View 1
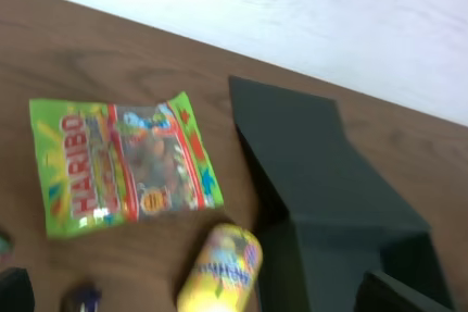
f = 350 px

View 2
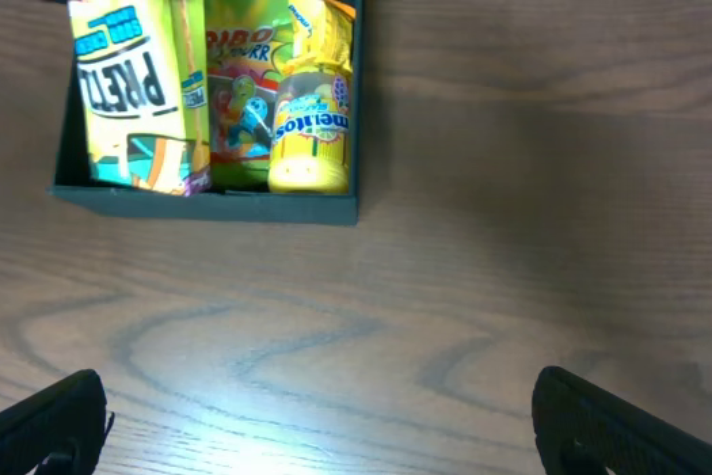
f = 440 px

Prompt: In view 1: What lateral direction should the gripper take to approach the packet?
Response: left

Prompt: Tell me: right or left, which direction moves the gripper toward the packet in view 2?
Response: left

